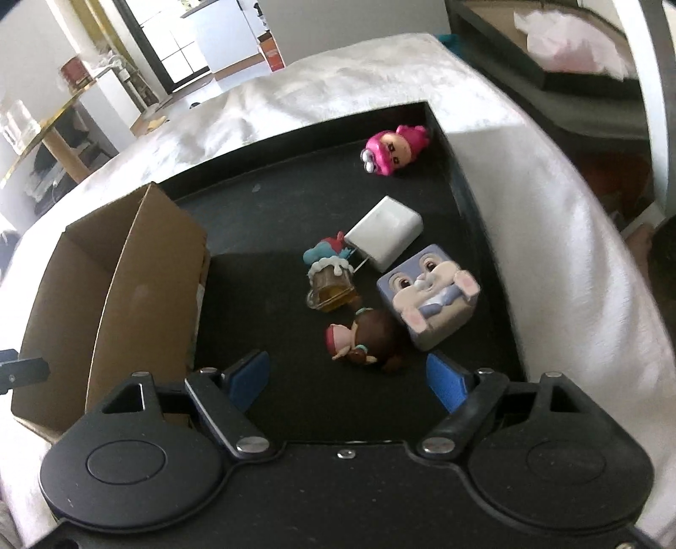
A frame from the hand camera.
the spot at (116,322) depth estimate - 14.9cm.
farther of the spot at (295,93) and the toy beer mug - The spot at (295,93).
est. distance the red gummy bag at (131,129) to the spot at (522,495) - Red gummy bag not visible.
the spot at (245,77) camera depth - 201.5cm.
